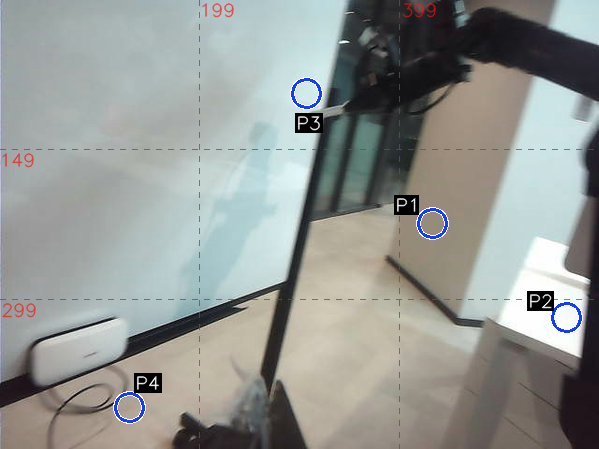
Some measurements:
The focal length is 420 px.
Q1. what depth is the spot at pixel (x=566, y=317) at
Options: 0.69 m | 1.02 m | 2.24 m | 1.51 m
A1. 1.02 m

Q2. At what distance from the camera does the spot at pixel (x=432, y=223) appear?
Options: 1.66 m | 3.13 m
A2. 3.13 m

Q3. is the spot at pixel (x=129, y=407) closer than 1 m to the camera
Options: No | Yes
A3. No

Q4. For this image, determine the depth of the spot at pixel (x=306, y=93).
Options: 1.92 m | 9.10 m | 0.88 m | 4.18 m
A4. 0.88 m

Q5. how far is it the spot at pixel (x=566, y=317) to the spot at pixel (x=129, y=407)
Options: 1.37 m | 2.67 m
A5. 1.37 m

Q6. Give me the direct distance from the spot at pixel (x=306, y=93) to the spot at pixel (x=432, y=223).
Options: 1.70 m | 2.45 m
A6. 2.45 m

